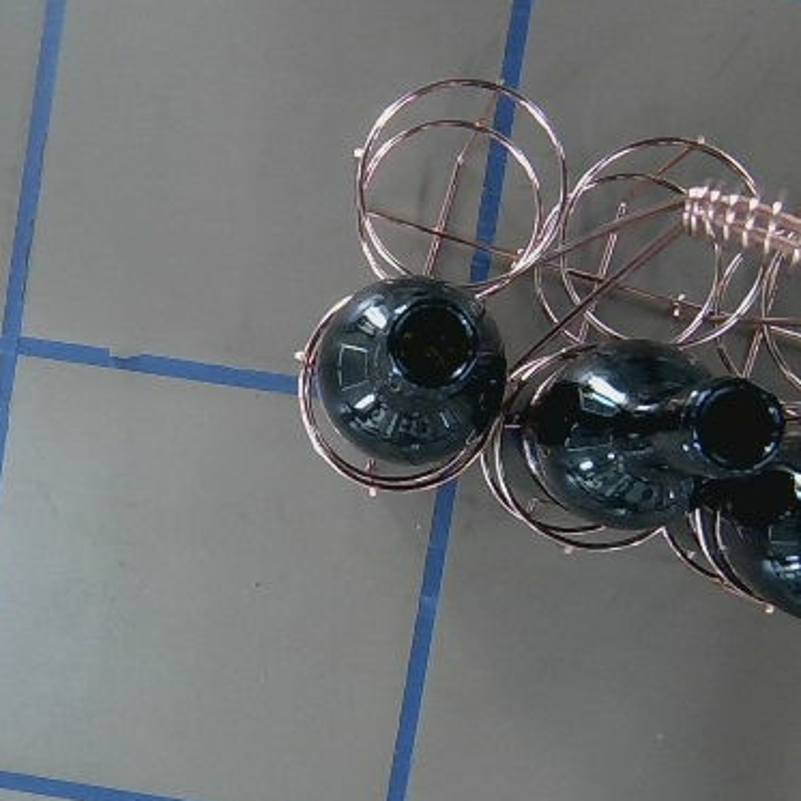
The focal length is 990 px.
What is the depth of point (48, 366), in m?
0.534
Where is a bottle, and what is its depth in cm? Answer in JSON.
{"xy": [632, 424], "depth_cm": 33.2}
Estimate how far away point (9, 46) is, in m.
0.524
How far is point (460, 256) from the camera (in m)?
0.522
